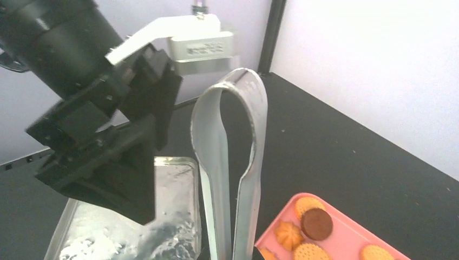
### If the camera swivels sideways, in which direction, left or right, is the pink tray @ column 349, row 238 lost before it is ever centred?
left

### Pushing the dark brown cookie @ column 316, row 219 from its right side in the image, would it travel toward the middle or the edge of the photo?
the middle

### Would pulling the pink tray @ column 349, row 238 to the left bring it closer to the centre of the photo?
yes

